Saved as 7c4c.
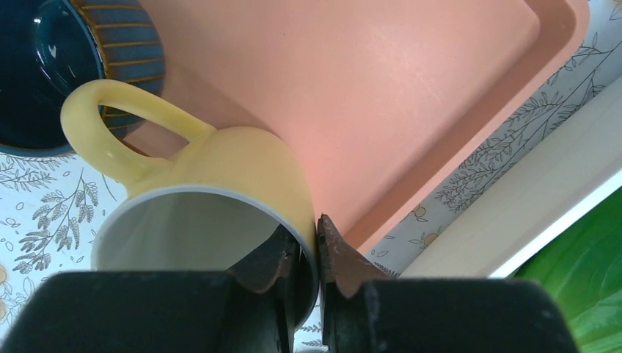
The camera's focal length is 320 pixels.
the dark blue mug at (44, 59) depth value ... 16.6 cm.
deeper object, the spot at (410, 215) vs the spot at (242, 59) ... The spot at (410, 215).
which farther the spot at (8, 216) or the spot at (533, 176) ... The spot at (8, 216).
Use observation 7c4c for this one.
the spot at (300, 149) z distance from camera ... 20.6 cm.
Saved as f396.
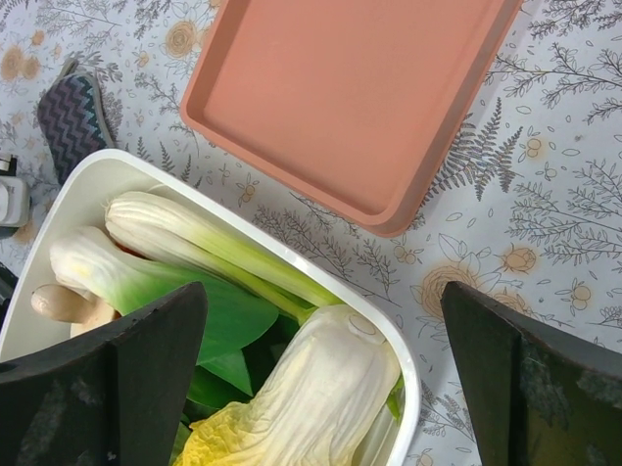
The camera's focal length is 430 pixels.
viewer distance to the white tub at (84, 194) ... 39.1 cm.
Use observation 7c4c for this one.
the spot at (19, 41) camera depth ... 15.5 cm.
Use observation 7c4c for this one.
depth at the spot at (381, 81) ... 19.1 cm.
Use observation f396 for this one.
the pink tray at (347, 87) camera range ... 34.7 cm.
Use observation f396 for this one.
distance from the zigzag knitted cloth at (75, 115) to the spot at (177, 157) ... 14.3 cm.
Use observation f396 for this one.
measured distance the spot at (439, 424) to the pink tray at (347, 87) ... 27.4 cm.
